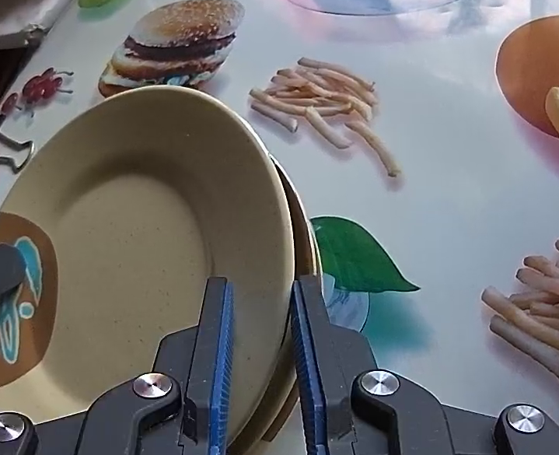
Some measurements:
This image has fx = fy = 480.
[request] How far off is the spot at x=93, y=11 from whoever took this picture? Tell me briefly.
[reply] Measured from the camera, the spot at x=93, y=11 is 12.4 inches away.
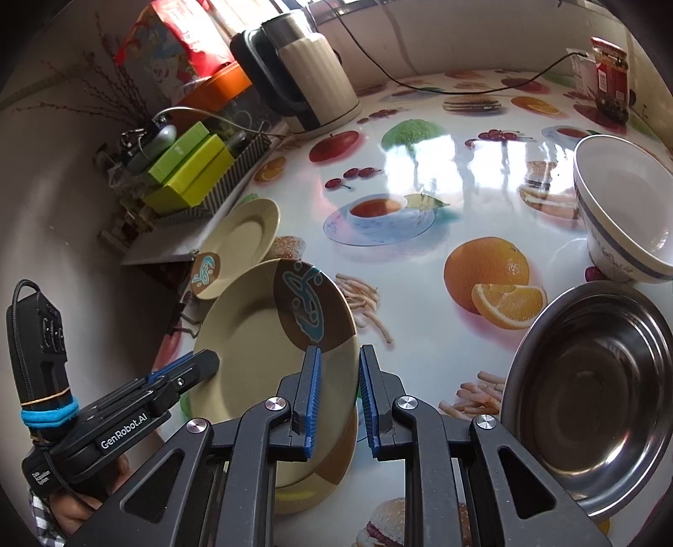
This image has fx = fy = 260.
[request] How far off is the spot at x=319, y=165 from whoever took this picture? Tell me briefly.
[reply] Measured from the camera, the spot at x=319, y=165 is 13.1 inches away.
